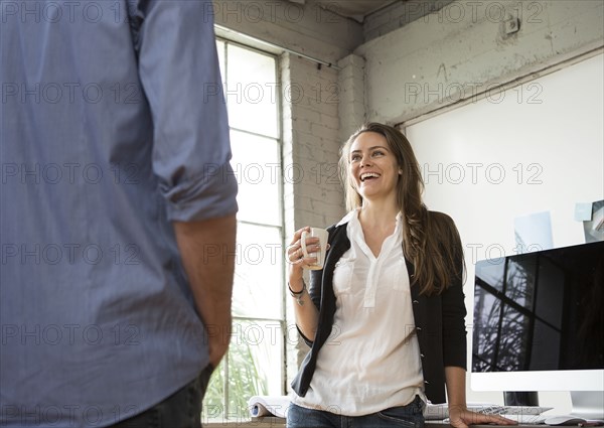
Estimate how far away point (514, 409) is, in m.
2.174
